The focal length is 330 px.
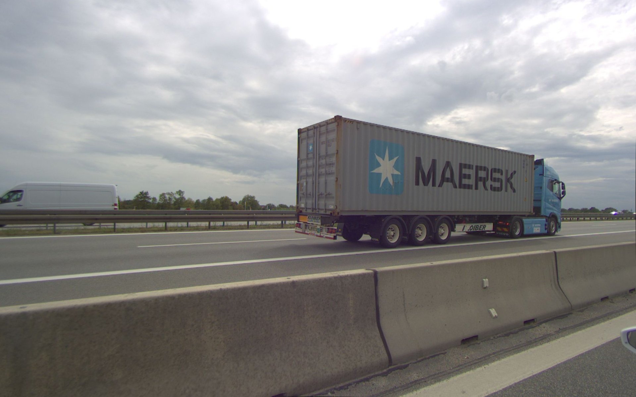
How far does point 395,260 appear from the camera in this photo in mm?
8299

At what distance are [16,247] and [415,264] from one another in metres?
10.7

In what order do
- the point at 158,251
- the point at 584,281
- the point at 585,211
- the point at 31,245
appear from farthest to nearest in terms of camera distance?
the point at 585,211, the point at 31,245, the point at 158,251, the point at 584,281

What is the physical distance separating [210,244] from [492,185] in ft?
39.6

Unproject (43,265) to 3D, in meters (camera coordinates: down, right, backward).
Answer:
(1.29, -5.74, -6.75)

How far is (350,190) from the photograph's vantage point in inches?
395

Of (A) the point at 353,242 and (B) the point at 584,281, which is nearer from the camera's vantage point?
(B) the point at 584,281

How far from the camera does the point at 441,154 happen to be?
41.3ft

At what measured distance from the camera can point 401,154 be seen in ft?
37.1

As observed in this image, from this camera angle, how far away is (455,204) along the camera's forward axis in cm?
1308

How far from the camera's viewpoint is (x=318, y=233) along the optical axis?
11.9 m

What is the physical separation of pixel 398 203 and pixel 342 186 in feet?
8.28

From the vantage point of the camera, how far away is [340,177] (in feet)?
32.4

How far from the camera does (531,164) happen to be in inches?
658

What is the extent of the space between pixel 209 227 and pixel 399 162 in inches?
375

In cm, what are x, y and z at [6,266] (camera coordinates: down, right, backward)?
(127, -636, -661)

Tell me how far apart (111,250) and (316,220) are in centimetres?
583

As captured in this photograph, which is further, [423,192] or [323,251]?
[423,192]

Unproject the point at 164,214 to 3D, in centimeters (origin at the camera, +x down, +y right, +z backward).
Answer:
(61, -705, -1476)

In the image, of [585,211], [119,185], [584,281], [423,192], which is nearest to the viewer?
[584,281]

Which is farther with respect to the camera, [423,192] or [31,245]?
[423,192]

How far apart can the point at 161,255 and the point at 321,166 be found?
15.9ft

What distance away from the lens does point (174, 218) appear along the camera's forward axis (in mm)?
14989
